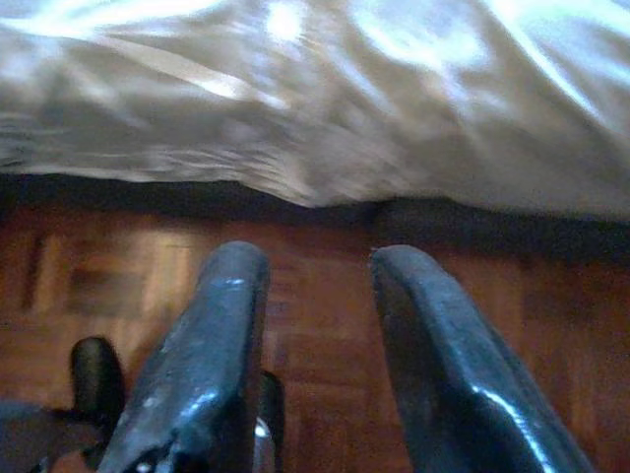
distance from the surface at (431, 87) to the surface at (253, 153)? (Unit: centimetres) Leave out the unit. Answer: 15.5
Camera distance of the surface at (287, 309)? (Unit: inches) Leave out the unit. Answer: 26.8
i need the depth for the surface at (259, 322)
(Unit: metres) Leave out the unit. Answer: 0.072
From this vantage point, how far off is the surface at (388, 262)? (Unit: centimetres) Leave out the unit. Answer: 8.9
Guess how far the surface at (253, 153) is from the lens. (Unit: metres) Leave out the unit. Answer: 0.346
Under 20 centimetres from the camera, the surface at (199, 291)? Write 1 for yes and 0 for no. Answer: 1
